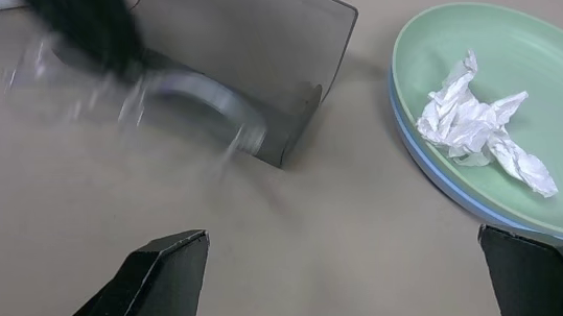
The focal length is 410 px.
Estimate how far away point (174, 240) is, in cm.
8.2
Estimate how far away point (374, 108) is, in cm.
21.8
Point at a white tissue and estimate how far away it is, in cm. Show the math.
Position in the image: (479, 130)
Edge pixels: (442, 90), (548, 171)
Span in the image = sqrt((548 - 442)**2 + (171 - 90)**2) = 133 px
Physical span ~ 6.4 cm
Depth = focal length * physical span / span in the image = 410 * 6.4 / 133 = 19.7 cm
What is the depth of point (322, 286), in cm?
16.1
